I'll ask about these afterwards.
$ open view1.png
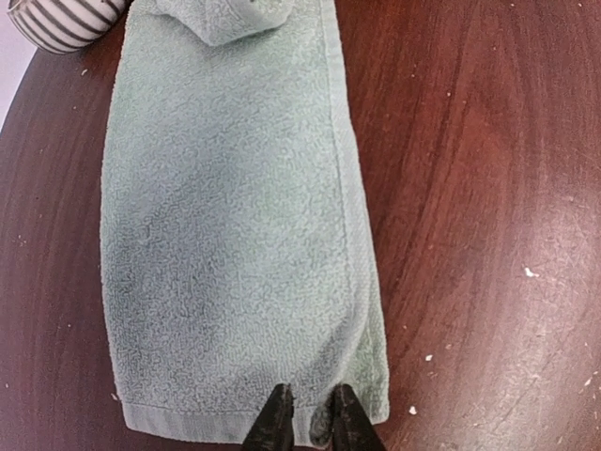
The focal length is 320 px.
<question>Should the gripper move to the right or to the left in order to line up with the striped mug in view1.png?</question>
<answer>Left.</answer>
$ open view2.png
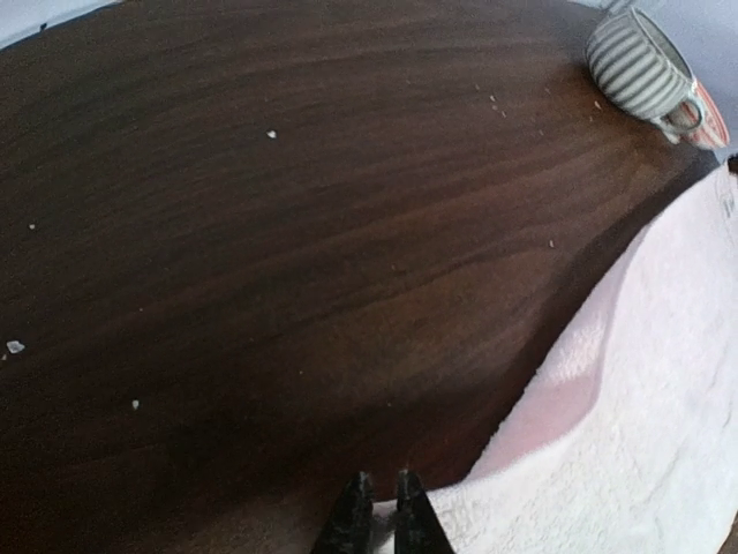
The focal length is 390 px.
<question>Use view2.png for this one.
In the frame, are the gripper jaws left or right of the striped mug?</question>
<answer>Left.</answer>
